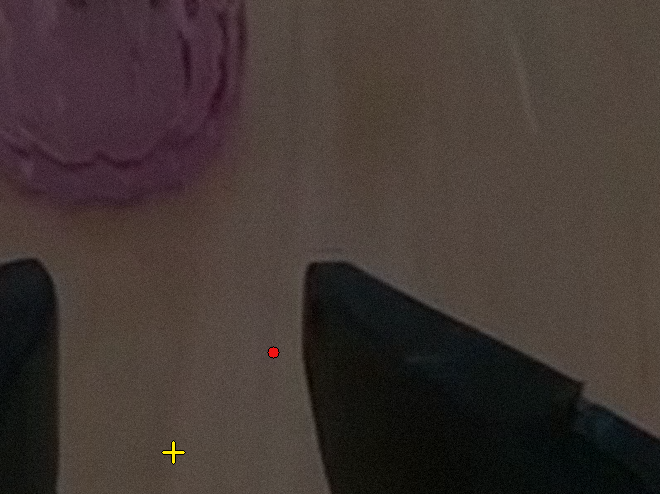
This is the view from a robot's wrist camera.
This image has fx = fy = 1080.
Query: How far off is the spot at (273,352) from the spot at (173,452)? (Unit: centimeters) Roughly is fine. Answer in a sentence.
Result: They're about 3 cm apart.
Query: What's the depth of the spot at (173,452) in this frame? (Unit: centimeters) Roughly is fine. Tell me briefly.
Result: Around 21 cm.
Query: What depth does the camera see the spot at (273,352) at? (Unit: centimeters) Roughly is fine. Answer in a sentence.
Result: I'd say 23 cm.
